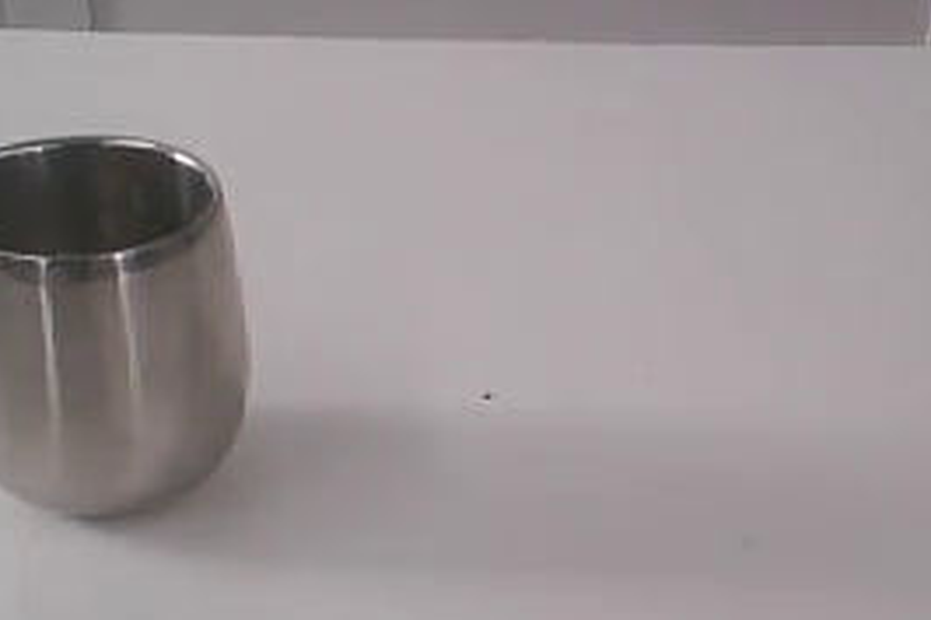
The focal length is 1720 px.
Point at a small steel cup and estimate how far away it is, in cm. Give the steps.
Position in the image: (141, 359)
Opposite edges: (67, 138), (114, 513)
Size in the image = sqrt((114 - 67)**2 + (513 - 138)**2) = 378 px
True size ~ 9.7 cm
Depth = focal length * true size / size in the image = 1720 * 9.7 / 378 = 44.1 cm
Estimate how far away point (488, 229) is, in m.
0.57
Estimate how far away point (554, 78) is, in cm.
67.6
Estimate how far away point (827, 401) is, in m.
0.48
